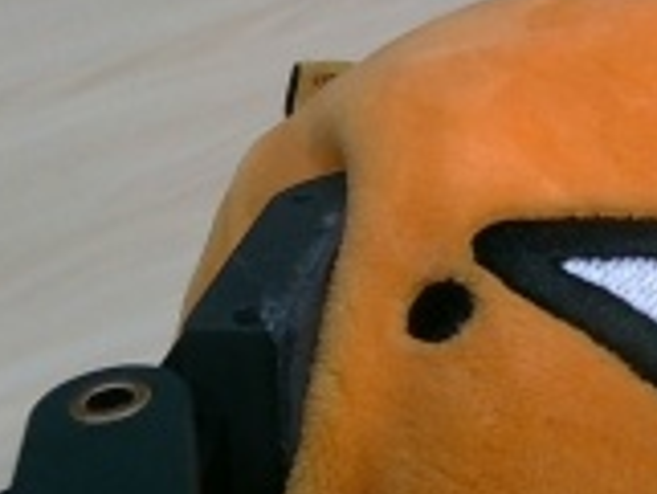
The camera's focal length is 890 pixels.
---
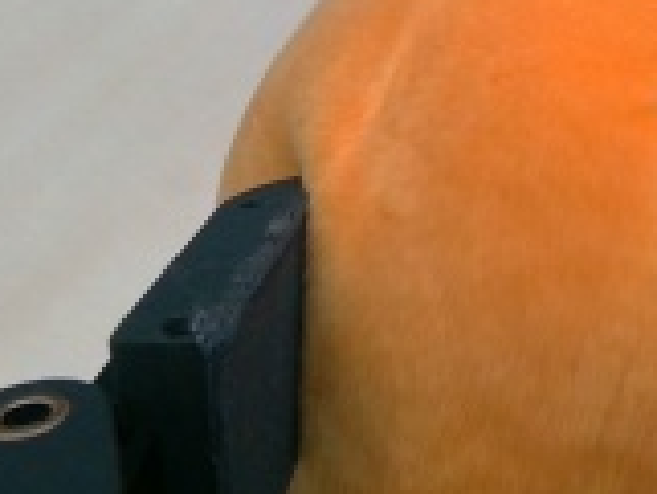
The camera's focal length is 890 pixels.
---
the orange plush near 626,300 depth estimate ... 7.1 centimeters
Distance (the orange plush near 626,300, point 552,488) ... 1.6 centimeters
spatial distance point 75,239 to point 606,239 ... 17.3 centimeters
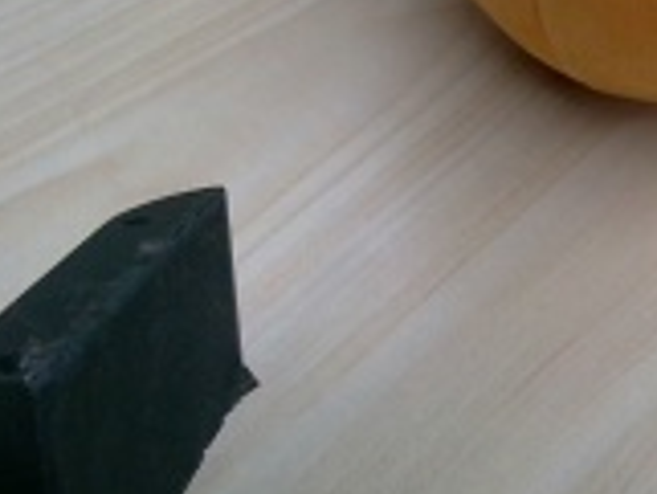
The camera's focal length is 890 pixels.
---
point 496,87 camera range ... 19.3 centimeters
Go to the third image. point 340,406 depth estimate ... 15.6 centimeters
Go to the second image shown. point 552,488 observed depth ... 7.1 centimeters
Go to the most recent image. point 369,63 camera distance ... 20.0 centimeters
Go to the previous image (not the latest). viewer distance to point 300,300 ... 8.4 centimeters
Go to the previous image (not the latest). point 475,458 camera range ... 7.3 centimeters
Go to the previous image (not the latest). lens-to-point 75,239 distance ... 22.5 centimeters
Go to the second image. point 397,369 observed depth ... 7.7 centimeters
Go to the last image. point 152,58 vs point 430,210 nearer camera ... point 430,210
